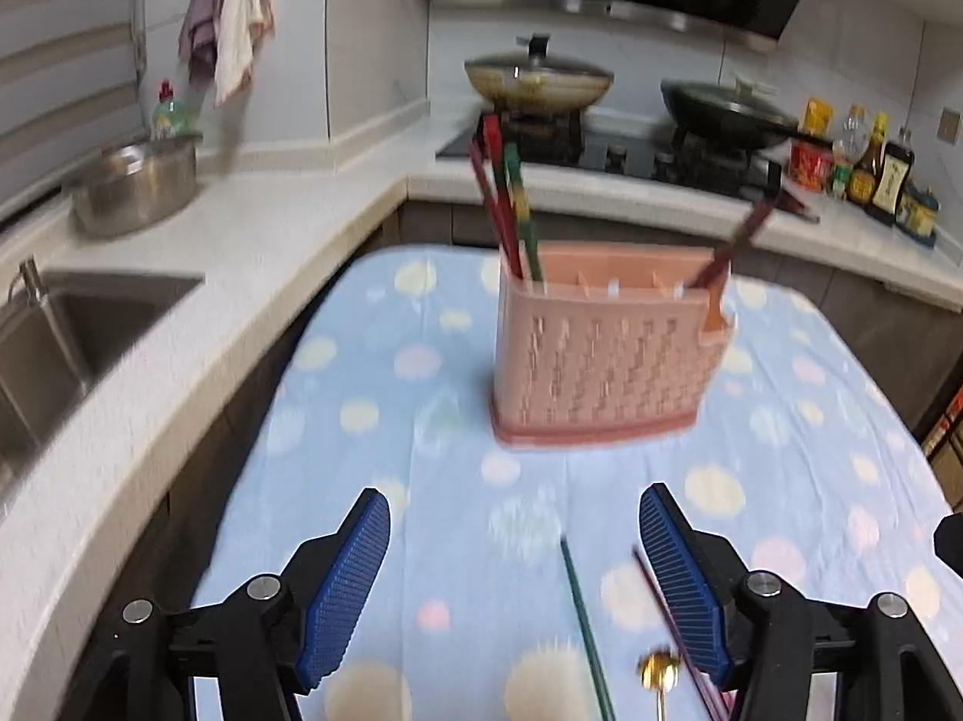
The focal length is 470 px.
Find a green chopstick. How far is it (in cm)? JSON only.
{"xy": [597, 680], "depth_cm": 23.2}
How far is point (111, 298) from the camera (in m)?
0.419
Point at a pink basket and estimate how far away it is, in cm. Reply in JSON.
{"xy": [606, 352], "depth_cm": 31.9}
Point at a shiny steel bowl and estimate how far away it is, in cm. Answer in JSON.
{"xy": [142, 183], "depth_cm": 50.5}
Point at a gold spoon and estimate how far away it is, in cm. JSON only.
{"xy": [661, 667], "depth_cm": 23.1}
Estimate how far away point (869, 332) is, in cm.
78.1
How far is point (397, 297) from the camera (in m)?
0.522
